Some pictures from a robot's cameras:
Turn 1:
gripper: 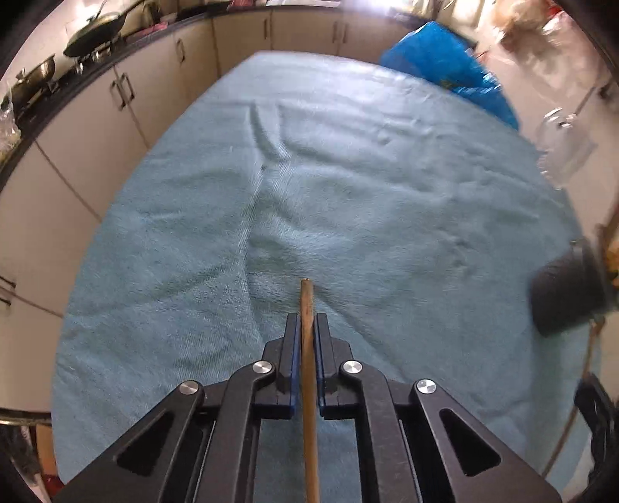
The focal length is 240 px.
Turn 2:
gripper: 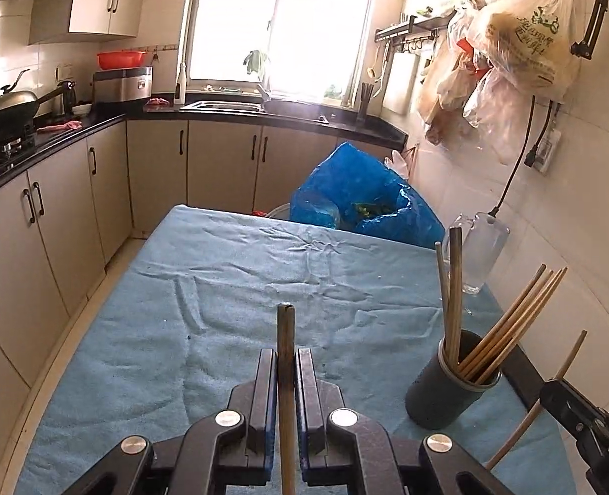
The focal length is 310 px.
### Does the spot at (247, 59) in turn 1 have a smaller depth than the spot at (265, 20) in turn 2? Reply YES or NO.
YES

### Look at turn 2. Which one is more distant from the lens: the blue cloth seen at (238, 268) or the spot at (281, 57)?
the spot at (281, 57)

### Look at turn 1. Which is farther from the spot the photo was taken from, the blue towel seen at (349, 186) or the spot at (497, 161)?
the spot at (497, 161)

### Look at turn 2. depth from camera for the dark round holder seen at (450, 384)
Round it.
10 inches

